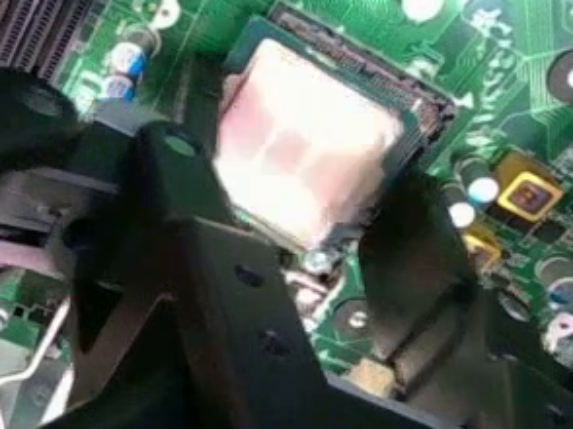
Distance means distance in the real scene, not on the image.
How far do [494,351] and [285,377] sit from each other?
4.4 centimetres

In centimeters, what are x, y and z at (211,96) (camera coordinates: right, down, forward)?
(-1.3, -2.0, 13.3)

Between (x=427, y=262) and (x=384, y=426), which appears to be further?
(x=427, y=262)

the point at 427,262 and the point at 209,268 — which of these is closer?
the point at 209,268

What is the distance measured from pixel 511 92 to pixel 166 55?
6.8cm

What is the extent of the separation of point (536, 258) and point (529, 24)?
5.8 centimetres

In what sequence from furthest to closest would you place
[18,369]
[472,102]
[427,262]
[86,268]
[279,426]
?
1. [18,369]
2. [472,102]
3. [427,262]
4. [86,268]
5. [279,426]

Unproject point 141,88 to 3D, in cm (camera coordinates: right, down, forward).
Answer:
(-2.8, -2.4, 14.8)

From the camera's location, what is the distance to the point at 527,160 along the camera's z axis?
160 mm

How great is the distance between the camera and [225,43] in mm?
143

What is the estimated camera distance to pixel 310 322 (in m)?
0.186

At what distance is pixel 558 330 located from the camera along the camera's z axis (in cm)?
19.4

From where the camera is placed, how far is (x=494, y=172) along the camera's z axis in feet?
0.531

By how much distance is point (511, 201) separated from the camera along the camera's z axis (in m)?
0.160

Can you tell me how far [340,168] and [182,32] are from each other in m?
0.040

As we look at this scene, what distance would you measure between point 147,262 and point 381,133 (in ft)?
0.214

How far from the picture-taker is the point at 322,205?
0.155m

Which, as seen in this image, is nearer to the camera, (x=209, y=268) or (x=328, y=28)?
(x=209, y=268)

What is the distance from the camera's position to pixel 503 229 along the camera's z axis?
173 millimetres

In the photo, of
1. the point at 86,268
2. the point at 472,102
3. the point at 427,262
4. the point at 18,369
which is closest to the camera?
the point at 86,268

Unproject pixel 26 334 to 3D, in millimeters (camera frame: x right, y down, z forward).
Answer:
(-63, 29, 185)

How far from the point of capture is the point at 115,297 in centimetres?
10.4
